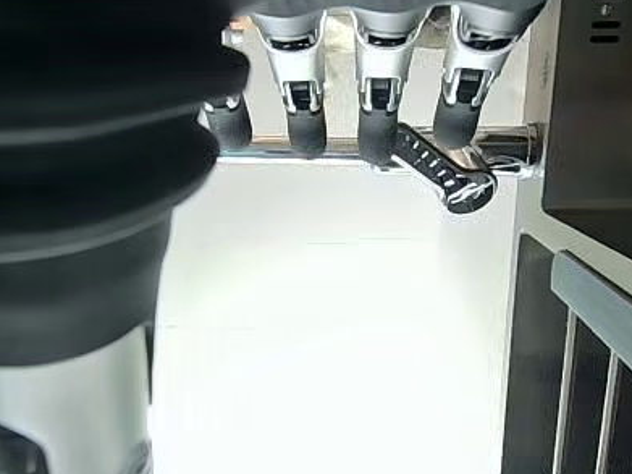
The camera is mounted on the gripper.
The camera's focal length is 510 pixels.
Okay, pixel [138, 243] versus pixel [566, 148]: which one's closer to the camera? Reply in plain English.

Pixel [138, 243] is closer.

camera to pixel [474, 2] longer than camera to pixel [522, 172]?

nope

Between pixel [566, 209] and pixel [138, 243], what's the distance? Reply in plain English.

The distance is about 14.1 inches.

